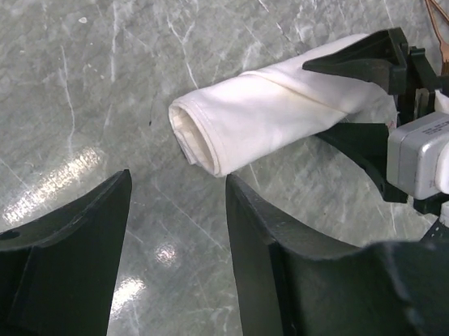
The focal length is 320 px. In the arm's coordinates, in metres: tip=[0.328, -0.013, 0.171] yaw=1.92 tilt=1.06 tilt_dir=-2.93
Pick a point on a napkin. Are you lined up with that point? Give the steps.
Napkin: pixel (256, 113)
Going straight down, the gripper lands at: (144, 187)
Offset right in the picture ≈ 0.099 m
Offset up in the picture ≈ 0.070 m
Picture right, in the arm's axes = (cos(yaw), sin(yaw)) = (cos(1.92), sin(1.92)) = (-0.342, 0.940)
Picture up, in the arm's axes = (-sin(yaw), cos(yaw)) = (-0.940, -0.342)
Move = offset right × picture right + offset up × picture up = 0.099 × (-0.342, 0.940) + 0.070 × (-0.940, -0.342) = (-0.100, 0.069) m
New position = tip + move = (0.328, -0.013) + (-0.100, 0.069) = (0.228, 0.056) m
Length of the move = √((-0.100)² + 0.069²) = 0.121 m
Lined up (within 0.02 m)? 0.121 ≥ 0.02, so no
